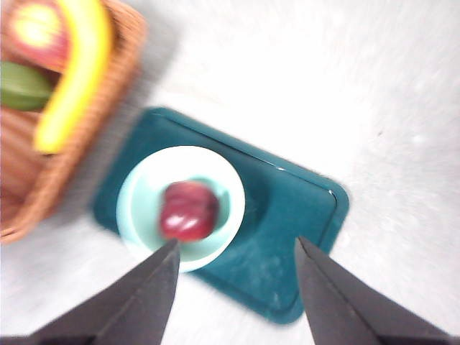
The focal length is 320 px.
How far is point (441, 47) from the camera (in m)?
0.379
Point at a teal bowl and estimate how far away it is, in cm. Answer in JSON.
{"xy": [180, 163], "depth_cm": 34.3}
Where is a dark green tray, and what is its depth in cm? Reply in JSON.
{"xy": [292, 201], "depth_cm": 35.6}
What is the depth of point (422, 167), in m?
0.351
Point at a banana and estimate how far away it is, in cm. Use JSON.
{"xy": [87, 17], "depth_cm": 35.2}
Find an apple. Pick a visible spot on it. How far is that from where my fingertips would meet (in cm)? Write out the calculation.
Where the fingertips would meet: pixel (238, 249), depth ≈ 12.3 cm
Apple: pixel (190, 204), depth ≈ 31.5 cm
Ahead = object depth - fingertip depth = 31.5 - 12.3 = 19.2 cm
Right of the fingertips ≈ -4.5 cm
Down from the fingertips ≈ 0.2 cm
Distance = √(ahead² + right² + down²) = √(19.2² + (-4.5)² + 0.2²) = 19.7 cm
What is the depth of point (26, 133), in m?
0.410
